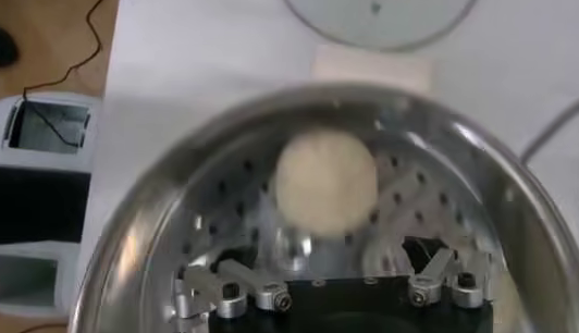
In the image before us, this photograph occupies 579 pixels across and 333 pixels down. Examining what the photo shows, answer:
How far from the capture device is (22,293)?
900 mm

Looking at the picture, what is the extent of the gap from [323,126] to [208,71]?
0.840 ft

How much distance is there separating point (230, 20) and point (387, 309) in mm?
396

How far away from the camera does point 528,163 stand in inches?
15.23

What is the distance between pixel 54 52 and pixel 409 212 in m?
1.36

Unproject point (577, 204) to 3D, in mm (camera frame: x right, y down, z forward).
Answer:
(326, 42, 381)

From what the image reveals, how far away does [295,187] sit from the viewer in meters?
0.23

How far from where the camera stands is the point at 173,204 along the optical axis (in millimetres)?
227

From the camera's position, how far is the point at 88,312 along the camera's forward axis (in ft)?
0.68

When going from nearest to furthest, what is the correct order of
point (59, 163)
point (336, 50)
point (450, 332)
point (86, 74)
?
point (450, 332) < point (336, 50) < point (59, 163) < point (86, 74)

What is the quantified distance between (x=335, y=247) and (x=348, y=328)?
13.0 cm

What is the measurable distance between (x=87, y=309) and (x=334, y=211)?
0.500 feet

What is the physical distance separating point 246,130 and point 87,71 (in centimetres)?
123.5

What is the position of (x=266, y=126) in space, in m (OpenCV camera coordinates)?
(-0.013, -0.023, 0.211)

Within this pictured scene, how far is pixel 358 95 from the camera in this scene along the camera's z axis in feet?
0.67

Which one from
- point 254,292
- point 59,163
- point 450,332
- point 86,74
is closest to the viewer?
point 450,332

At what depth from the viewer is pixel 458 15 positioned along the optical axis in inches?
15.53

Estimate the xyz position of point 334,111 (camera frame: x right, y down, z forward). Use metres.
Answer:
(0.027, -0.033, 0.212)

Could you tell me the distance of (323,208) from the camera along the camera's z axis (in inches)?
8.97

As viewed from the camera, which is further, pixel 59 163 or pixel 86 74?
pixel 86 74

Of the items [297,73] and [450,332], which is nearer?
[450,332]

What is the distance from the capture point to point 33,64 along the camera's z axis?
1221 mm
